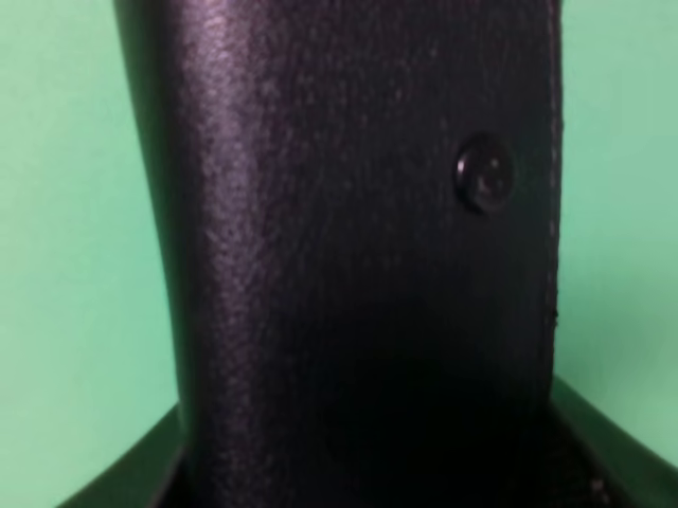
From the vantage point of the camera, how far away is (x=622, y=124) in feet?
0.65

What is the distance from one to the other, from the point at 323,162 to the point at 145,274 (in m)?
0.14

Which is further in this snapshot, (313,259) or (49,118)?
(49,118)

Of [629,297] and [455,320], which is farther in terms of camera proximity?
[629,297]

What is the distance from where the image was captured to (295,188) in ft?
0.21

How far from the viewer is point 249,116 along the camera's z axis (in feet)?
0.20

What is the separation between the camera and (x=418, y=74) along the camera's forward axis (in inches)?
2.60

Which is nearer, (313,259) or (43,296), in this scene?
(313,259)

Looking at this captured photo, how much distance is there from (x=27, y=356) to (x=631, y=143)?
0.19 m

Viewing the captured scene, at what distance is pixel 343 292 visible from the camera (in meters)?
0.07

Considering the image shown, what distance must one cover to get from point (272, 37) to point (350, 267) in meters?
0.02

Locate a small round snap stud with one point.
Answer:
(485, 175)

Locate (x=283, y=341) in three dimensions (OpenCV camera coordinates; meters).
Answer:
(-0.005, 0.009, 0.066)

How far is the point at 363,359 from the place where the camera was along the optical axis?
6.9 cm

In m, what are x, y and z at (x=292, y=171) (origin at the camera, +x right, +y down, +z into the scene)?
(-0.004, -0.008, 0.063)

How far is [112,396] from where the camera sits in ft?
0.65

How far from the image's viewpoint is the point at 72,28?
6.91 inches
